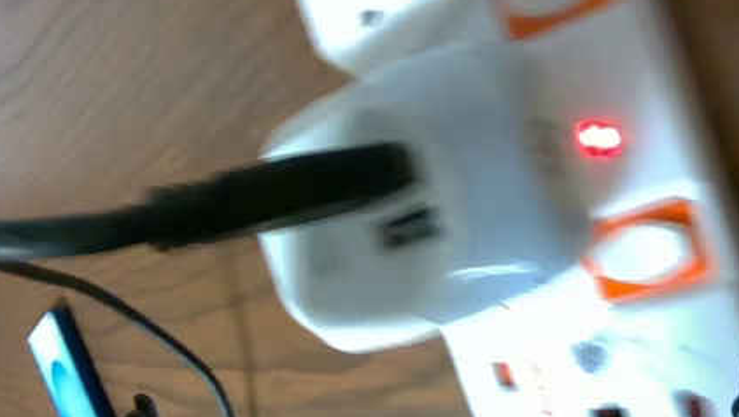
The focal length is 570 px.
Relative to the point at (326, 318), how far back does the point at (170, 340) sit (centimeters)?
18.0 centimetres

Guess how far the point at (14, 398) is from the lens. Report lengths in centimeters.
50.9 centimetres

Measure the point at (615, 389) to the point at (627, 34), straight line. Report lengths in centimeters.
6.9 centimetres

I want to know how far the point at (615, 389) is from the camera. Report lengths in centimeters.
10.8 centimetres

